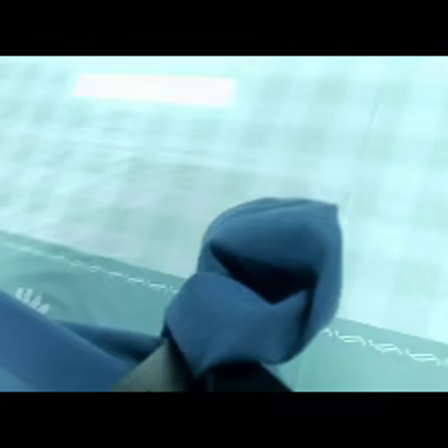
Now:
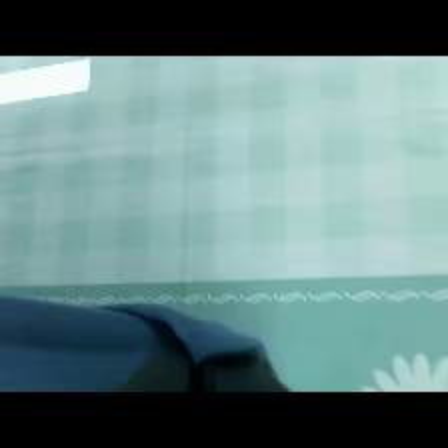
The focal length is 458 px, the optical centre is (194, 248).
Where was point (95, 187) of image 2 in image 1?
[240, 195]
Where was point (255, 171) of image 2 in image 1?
[404, 224]
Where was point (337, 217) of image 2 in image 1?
out of view
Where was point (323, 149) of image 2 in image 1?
out of view
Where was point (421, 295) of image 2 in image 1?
out of view
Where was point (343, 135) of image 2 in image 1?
out of view
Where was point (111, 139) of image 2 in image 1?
[268, 156]
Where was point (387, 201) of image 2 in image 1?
out of view
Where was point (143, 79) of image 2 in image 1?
[314, 109]
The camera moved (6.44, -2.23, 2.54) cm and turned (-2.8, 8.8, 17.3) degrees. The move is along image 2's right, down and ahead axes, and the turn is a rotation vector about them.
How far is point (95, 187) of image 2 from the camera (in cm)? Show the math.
In image 1: (240, 195)
Lens distortion: small
With the camera's turn undone = (240, 195) rotated by (2.8, -8.8, -17.3) degrees = (149, 172)
Disparity in x = 149 - 95 = 54 px
Pixels from centre = 149 - 194 = -45 px
Depth = (focal length * move right - pixels from centre * move ahead) / disparity = (458 * 6.44 - (-45) * 2.54) / 54 = (2949.52 - (-114.3)) / 54 = 3063.82 / 54 = 56.7 cm
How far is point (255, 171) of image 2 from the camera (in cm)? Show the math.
In image 1: (404, 224)
Lens distortion: small
With the camera's turn undone = (404, 224) rotated by (2.8, -8.8, -17.3) degrees = (307, 155)
Disparity in x = 307 - 255 = 52 px
Pixels from centre = 307 - 194 = 113 px
Depth = (focal length * move right - pixels from centre * move ahead) / disparity = (458 * 6.44 - 113 * 2.54) / 52 = (2949.52 - 287.02) / 52 = 2662.5 / 52 = 51.2 cm
